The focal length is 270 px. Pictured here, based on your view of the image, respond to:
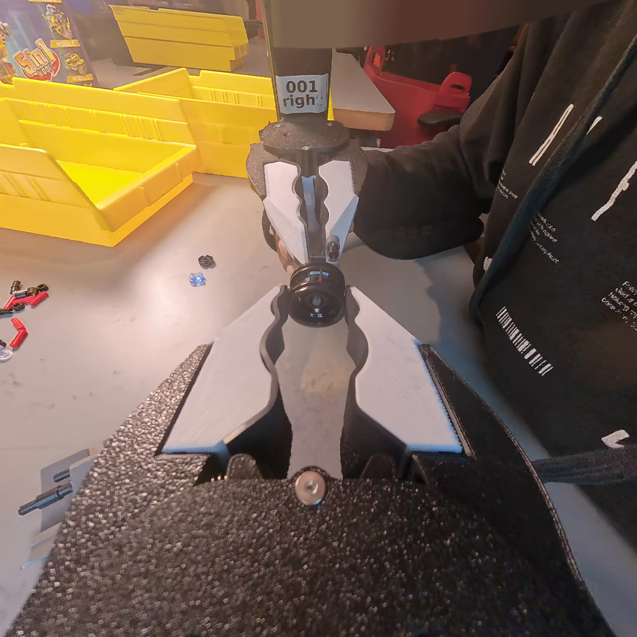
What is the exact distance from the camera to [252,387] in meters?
0.078

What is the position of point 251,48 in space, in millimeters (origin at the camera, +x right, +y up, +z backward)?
(-254, 1023, -1012)

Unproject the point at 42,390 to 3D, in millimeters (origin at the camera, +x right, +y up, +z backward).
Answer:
(-200, -52, -193)

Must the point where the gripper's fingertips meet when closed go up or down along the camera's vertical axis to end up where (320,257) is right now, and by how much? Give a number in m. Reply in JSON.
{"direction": "up", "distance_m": 0.022}

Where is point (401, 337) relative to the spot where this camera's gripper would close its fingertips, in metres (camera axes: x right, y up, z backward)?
(0.031, -0.021, 0.054)

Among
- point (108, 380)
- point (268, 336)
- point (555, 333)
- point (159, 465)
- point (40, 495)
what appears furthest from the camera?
point (108, 380)

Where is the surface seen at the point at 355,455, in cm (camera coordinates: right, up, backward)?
(2.4, -9.0, -17.5)

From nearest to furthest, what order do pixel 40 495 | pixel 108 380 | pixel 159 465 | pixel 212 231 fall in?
1. pixel 159 465
2. pixel 40 495
3. pixel 108 380
4. pixel 212 231

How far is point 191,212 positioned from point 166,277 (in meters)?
0.134

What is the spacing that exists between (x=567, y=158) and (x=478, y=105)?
0.183m

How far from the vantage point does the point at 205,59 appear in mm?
718

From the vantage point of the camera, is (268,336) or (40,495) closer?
(268,336)

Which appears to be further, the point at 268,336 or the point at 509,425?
the point at 509,425

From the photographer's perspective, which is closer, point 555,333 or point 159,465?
point 159,465

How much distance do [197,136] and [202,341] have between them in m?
0.345

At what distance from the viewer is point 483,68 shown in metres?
0.896

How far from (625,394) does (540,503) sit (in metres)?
0.151

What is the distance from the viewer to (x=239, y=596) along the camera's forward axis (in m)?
0.040

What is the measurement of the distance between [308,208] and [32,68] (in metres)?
0.548

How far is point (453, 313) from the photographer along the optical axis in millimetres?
273

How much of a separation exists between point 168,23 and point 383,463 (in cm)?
105.8

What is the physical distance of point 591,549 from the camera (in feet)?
0.505

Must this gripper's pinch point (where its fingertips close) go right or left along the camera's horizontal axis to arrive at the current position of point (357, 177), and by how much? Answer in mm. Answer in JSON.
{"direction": "right", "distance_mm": 28}

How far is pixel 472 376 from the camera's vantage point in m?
0.226

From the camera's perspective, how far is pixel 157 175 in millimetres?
323

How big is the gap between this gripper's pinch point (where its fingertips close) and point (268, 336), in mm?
61

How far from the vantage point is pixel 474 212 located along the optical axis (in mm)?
345
